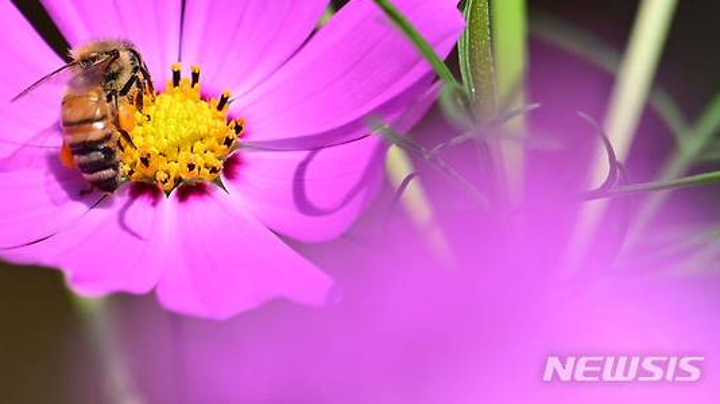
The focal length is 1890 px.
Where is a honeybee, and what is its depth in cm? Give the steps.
Pixel: (99, 107)
Edges: (91, 186), (107, 39)
Apparent span = √((107 - 91)² + (186 - 39)²) = 148 px
True span ≈ 1.4 cm
Depth = focal length × true span / apparent span = 1890 × 1.4 / 148 = 17.9 cm
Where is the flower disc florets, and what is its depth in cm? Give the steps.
Pixel: (178, 135)
Edges: (126, 164), (228, 105)
Apparent span = √((228 - 126)² + (164 - 105)²) = 118 px
True span ≈ 1.2 cm
Depth = focal length × true span / apparent span = 1890 × 1.2 / 118 = 19.2 cm
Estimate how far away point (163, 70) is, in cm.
19.9
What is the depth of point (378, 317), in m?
0.153
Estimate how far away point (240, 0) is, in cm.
17.4
